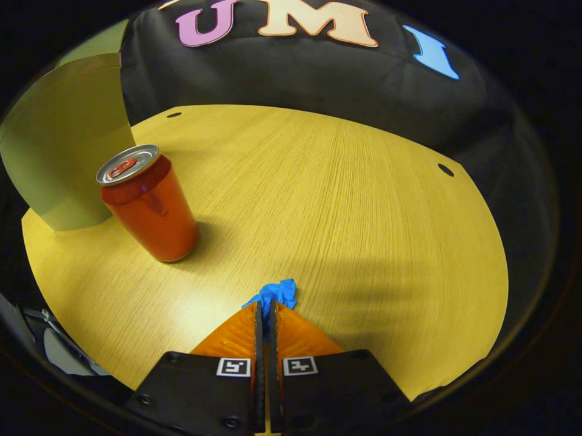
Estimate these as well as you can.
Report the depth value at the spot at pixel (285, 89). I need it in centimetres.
59 cm.
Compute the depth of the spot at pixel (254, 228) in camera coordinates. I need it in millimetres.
224 mm.
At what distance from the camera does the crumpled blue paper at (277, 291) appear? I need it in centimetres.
16 cm.
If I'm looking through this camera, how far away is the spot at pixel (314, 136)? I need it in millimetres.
441 mm.
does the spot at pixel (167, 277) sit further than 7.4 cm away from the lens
Yes.
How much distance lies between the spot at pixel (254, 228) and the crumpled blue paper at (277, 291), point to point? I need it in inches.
4 in.
